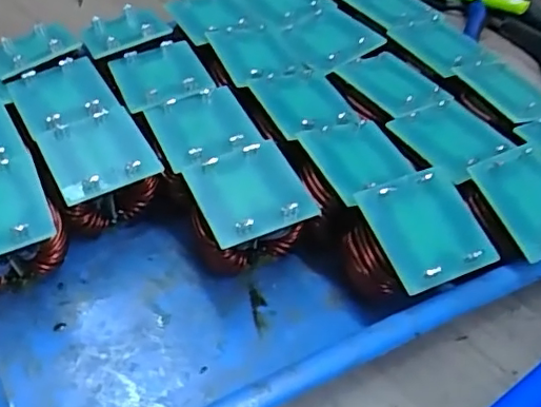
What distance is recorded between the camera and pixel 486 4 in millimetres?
457

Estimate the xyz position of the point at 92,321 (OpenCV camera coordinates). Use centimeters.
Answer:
(-7.8, 5.2, 25.6)

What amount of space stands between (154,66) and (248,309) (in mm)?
139

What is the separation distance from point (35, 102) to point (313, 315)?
0.170m

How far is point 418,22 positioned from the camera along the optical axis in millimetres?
369

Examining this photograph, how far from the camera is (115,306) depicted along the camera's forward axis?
263 mm

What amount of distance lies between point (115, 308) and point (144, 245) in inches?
1.55

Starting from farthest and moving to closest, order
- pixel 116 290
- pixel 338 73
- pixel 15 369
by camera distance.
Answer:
1. pixel 338 73
2. pixel 116 290
3. pixel 15 369

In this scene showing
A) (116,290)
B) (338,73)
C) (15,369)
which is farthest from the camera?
(338,73)

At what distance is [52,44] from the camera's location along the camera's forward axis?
0.304m

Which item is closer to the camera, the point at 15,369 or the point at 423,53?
the point at 15,369

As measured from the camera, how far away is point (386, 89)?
1.067 ft

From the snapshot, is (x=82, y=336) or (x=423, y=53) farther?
(x=423, y=53)

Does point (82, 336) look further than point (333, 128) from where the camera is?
No

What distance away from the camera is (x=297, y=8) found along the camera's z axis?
36.8 cm

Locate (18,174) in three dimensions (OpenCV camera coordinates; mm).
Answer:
(-107, -12, 246)

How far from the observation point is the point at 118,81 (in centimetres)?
30.7

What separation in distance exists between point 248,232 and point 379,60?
0.487ft

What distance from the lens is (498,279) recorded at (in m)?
0.263

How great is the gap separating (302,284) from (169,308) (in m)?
0.064

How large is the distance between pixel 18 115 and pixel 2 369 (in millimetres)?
121

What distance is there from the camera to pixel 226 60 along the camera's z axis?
325 millimetres

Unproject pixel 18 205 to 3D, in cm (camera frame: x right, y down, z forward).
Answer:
(-10.3, 0.1, 23.5)
